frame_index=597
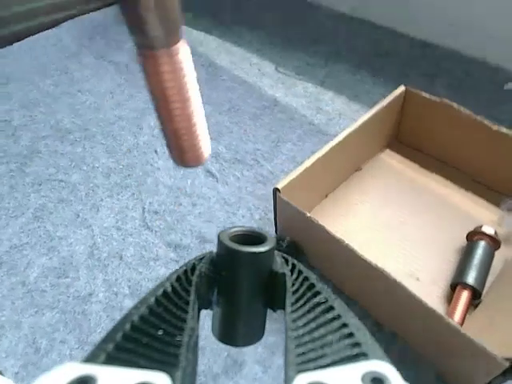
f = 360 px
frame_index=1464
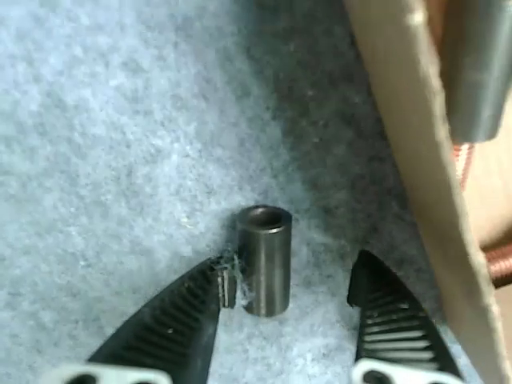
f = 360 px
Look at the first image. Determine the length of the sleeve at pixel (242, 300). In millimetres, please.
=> 40
